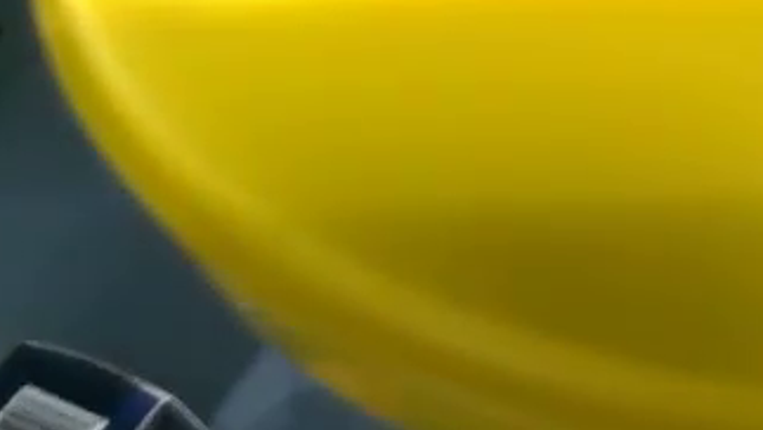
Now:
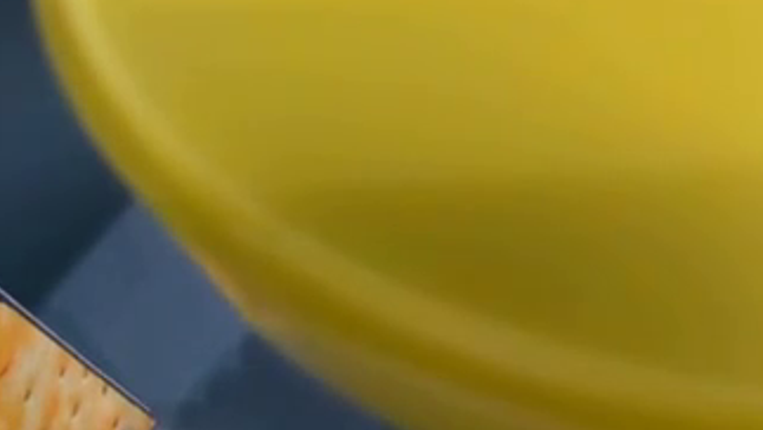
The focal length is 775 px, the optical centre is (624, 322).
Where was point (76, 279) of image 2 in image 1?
[237, 400]
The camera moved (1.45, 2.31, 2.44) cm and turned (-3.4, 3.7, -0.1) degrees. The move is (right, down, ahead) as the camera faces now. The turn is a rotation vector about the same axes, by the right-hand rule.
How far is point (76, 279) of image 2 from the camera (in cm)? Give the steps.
In image 1: (237, 400)
Lens distortion: small
Without the rotation = (237, 400) rotated by (3.4, -3.7, 0.1) degrees = (174, 355)
Disparity in x = 174 - 76 = 98 px
Pixels from centre = 174 - 624 = -450 px
Depth = (focal length × move right - pixels from centre × move ahead) / disparity = (775 × 1.45 - (-450) × 2.44) / 98 = (1123.75 - (-1098)) / 98 = 2221.75 / 98 = 22.7 cm
